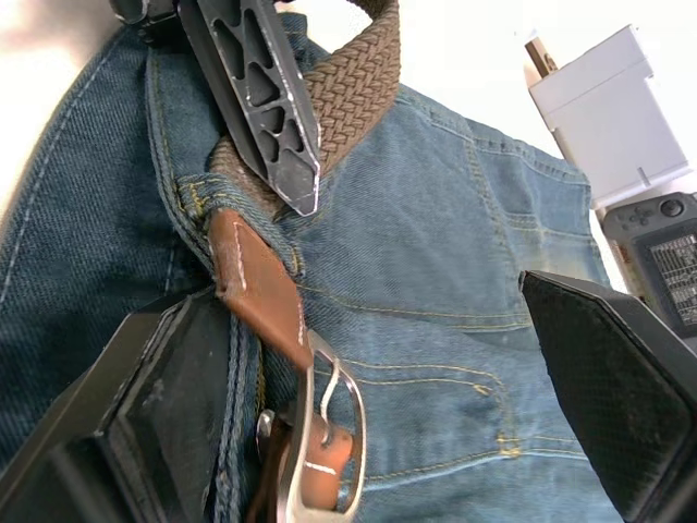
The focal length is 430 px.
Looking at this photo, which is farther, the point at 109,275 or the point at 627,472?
the point at 109,275

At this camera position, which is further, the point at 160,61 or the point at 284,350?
the point at 160,61

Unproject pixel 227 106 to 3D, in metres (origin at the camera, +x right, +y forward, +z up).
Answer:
(-0.037, 0.128, 0.046)

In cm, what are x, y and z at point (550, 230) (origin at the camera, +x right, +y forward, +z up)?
(18.8, 39.3, 2.6)

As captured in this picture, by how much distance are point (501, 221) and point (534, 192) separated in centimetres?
9.7

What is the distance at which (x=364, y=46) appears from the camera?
146mm

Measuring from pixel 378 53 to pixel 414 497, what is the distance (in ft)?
0.521

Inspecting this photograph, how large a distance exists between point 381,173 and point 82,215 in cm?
15.5

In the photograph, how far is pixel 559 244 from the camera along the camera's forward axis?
1.295ft

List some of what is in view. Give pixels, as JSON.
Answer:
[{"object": "buckle", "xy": [332, 420]}]

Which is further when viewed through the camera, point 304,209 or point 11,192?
point 304,209

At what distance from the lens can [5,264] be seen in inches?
3.86

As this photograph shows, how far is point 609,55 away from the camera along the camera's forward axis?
51.1 cm

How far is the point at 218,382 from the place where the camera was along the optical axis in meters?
0.084

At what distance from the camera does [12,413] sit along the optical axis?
8.7 cm

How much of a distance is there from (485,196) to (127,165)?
256mm

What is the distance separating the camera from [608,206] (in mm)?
582

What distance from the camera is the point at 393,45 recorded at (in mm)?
153
